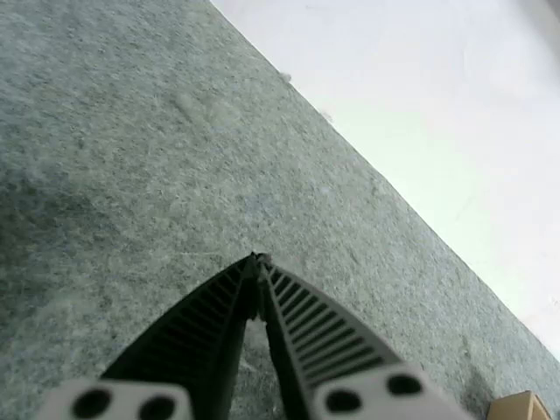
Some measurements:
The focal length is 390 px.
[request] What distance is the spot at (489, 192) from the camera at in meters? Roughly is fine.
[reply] It's about 0.46 metres away.
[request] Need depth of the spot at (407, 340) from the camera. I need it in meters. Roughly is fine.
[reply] It's about 0.34 metres away.
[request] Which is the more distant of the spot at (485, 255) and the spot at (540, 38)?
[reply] It would be the spot at (485, 255).
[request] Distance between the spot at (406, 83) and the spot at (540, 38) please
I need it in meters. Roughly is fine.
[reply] Just about 0.12 metres.
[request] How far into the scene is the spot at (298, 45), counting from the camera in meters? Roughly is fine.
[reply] It's 0.41 metres away.
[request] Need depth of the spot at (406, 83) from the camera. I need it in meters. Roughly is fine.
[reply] The camera is 0.41 metres from the spot at (406, 83).
